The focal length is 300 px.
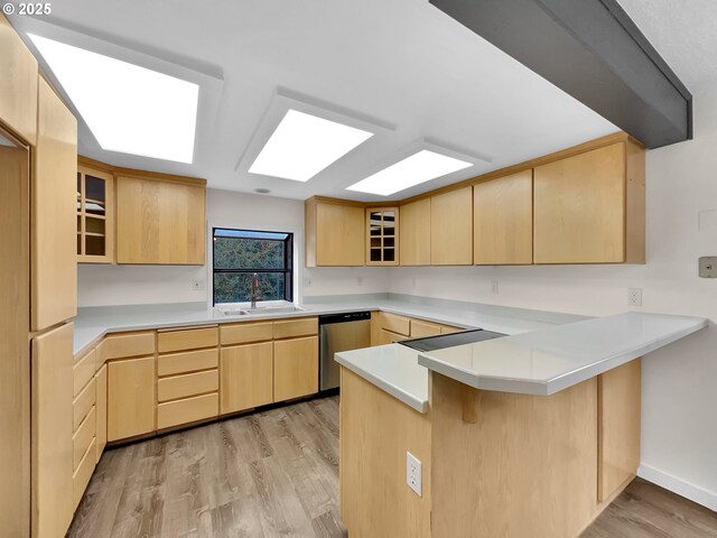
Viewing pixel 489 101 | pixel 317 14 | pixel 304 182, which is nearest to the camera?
pixel 317 14

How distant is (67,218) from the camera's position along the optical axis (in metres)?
1.33

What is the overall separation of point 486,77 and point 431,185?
1732 mm

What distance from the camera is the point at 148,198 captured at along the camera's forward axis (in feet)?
8.67

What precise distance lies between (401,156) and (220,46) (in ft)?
4.61

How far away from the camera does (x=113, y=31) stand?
1.09 meters

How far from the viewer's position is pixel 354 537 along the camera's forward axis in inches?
53.9

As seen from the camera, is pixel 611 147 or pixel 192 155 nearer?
pixel 611 147

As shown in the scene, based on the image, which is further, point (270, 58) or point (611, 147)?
point (611, 147)

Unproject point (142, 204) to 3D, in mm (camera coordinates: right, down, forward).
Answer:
(-1893, -565, 2617)

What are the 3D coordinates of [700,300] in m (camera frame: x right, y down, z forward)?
(1.98, 0.19, 1.73)

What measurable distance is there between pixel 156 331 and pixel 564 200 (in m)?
3.27

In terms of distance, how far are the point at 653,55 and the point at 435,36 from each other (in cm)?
108

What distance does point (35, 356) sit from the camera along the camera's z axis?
1.07 m

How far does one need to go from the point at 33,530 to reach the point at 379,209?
11.6 feet

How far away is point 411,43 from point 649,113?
1245 millimetres

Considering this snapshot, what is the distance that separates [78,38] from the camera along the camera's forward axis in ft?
3.60

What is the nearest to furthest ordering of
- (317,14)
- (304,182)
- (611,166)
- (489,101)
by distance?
(317,14), (489,101), (611,166), (304,182)

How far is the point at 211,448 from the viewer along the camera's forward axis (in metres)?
2.27

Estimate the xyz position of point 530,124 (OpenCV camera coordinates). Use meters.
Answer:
(1.03, -0.86, 1.79)

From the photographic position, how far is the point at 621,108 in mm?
1381

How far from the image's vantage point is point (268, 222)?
3568mm

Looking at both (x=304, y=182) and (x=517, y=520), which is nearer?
(x=517, y=520)
